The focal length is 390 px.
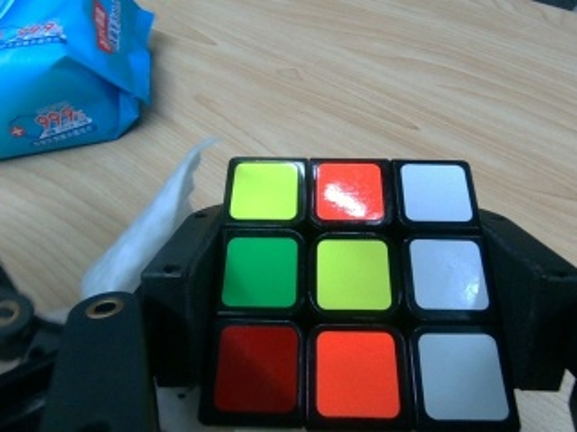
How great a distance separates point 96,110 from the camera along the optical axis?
240 millimetres

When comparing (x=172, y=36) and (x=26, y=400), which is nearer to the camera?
(x=26, y=400)

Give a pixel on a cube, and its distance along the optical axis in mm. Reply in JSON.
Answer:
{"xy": [354, 288], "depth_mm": 77}

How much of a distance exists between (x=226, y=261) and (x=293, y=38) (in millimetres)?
274

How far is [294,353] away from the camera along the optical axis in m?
0.07

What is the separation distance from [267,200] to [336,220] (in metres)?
0.02

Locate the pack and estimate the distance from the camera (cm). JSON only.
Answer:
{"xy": [22, 72], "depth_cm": 21.4}

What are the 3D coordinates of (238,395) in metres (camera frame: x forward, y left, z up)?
(0.070, 0.009, -0.032)

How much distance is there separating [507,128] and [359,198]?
201 mm

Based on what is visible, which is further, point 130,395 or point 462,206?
point 462,206

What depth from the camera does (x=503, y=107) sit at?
9.80 inches

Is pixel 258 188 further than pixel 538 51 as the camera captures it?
No

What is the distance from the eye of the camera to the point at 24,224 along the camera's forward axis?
0.23 meters

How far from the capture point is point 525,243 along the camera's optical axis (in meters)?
0.07

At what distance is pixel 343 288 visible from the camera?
7.7cm

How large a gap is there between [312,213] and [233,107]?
20.2 cm

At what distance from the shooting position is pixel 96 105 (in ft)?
0.78

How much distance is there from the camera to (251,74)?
0.29 meters

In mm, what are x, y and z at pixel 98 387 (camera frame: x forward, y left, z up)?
(50, 24, -22)
